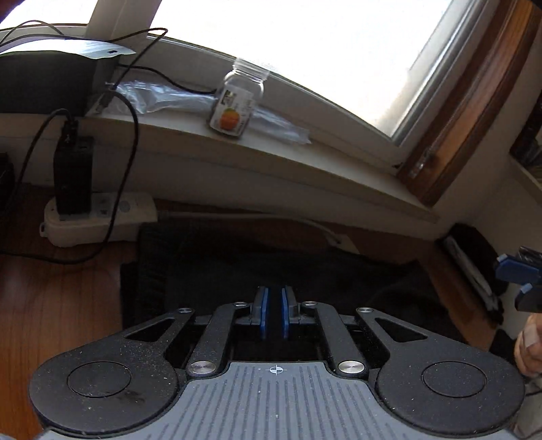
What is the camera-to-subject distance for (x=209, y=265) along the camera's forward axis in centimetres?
21.0

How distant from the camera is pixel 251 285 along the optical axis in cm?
22.4

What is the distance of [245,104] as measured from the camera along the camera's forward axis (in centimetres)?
23.3

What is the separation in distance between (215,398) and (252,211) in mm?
328

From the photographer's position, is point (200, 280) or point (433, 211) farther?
point (433, 211)

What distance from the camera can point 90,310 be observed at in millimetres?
156

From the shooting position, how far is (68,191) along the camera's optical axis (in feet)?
0.520

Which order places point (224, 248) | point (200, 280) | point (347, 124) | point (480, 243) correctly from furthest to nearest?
point (480, 243), point (347, 124), point (224, 248), point (200, 280)

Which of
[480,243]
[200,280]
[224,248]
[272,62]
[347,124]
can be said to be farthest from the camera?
[480,243]

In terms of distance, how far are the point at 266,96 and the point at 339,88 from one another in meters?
0.154

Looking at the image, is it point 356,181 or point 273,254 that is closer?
point 273,254

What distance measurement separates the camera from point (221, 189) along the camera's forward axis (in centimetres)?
31.1

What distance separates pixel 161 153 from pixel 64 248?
0.133m

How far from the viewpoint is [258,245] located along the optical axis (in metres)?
0.274

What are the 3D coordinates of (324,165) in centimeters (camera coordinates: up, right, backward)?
(8.4, 6.2, -33.6)

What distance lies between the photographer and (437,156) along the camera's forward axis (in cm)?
51.8

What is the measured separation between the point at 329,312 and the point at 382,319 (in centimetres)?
2.0

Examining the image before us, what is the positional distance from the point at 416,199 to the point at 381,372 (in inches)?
23.16

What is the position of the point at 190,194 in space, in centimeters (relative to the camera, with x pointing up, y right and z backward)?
(4.0, -10.7, -29.5)

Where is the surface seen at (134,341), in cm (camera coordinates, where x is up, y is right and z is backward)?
(-3.6, -4.5, -6.5)

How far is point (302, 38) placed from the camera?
1.039 ft

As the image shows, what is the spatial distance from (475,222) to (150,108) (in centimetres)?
125.9

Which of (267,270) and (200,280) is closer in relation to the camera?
(200,280)
